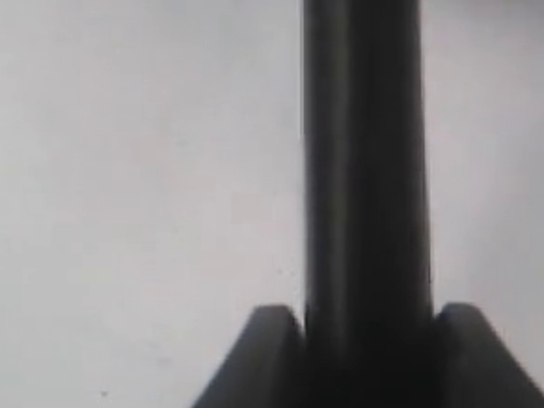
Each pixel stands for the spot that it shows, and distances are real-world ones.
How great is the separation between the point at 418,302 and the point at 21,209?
0.288 feet

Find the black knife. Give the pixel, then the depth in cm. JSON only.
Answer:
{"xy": [364, 112], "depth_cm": 10.4}

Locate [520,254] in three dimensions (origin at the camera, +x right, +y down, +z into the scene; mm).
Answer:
(40, 8, 145)

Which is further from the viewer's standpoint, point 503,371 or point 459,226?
point 459,226

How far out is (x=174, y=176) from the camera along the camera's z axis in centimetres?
15.8

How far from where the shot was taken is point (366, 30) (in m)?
0.10

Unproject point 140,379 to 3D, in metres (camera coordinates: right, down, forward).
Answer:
(-0.024, 0.032, 0.171)

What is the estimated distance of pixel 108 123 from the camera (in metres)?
0.16

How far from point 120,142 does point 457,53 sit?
0.06 m

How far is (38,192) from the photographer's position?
0.17 meters

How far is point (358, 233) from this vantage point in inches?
4.12

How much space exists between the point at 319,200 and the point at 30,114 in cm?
7.4

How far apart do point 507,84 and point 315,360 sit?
57mm

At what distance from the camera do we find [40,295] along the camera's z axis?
17.2cm

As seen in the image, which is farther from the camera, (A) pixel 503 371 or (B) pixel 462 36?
(B) pixel 462 36

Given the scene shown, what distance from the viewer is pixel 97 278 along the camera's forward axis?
168 millimetres

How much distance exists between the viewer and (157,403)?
0.17m

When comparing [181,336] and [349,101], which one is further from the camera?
[181,336]
